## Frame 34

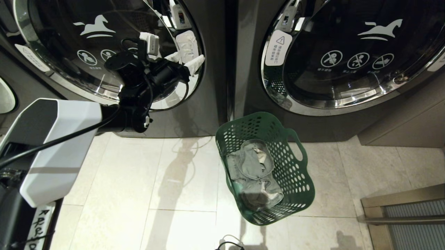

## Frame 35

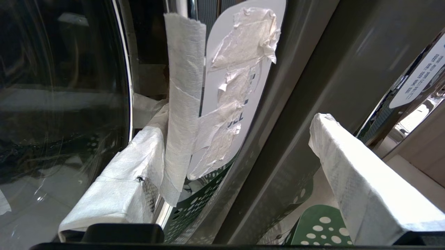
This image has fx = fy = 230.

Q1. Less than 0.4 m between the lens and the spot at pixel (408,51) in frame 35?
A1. Yes

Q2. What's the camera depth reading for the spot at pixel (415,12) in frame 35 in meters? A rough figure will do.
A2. ~0.15 m

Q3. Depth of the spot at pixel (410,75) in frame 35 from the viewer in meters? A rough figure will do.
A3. ~0.20 m

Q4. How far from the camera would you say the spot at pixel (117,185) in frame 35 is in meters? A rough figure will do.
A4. ~0.07 m

